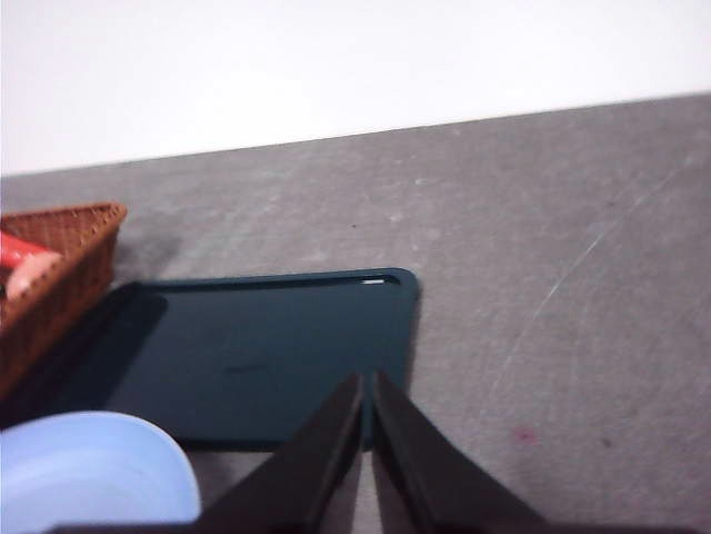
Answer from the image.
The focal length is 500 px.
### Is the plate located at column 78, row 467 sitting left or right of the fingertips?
left

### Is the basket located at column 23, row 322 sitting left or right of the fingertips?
left

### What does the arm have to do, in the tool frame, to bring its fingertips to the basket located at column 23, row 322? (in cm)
left 22.9 centimeters, down 8.6 centimeters, forward 19.8 centimeters

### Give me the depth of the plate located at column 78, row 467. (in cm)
27.7 centimeters

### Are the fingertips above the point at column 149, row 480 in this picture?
yes

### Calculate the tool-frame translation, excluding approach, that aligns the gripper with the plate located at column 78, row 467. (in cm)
left 15.8 centimeters, down 13.2 centimeters

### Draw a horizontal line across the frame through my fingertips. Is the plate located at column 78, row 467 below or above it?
below

